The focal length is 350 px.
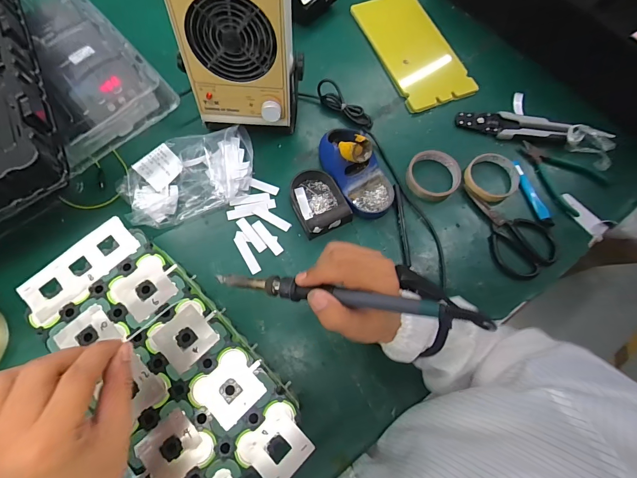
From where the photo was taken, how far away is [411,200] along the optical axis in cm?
55.9

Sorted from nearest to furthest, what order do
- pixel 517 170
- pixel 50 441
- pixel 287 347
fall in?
pixel 50 441
pixel 287 347
pixel 517 170

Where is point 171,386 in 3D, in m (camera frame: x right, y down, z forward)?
(-0.142, 0.143, 0.334)

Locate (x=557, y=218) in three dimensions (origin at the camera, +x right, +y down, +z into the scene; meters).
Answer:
(0.382, -0.032, 0.552)

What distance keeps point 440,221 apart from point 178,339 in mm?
412

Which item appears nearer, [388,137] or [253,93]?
[253,93]

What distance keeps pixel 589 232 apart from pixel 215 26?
2.071 ft

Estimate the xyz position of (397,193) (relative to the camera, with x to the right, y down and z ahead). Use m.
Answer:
(0.126, -0.073, 0.555)

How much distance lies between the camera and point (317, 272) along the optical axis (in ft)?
0.96

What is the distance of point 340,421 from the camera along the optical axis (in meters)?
0.45

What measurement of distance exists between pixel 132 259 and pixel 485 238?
49.2 cm

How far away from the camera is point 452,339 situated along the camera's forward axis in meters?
0.38

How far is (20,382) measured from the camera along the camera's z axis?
0.22 metres

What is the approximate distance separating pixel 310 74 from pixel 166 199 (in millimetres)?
364

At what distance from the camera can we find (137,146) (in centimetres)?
58.5

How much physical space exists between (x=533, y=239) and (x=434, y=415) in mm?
337

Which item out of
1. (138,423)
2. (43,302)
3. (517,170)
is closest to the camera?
(138,423)

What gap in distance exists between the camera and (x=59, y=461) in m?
0.20

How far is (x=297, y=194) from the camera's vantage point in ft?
1.81

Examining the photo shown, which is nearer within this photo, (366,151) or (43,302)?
(43,302)

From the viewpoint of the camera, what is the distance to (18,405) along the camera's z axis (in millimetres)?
209

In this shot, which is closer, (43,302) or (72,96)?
(43,302)

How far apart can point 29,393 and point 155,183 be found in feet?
1.26
